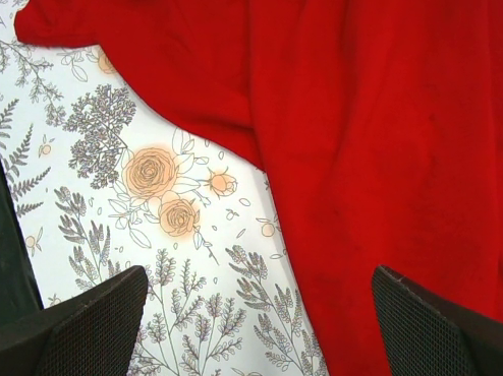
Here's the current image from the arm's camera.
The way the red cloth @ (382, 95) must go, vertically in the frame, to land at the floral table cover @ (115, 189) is down.
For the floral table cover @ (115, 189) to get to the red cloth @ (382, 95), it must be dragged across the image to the right.
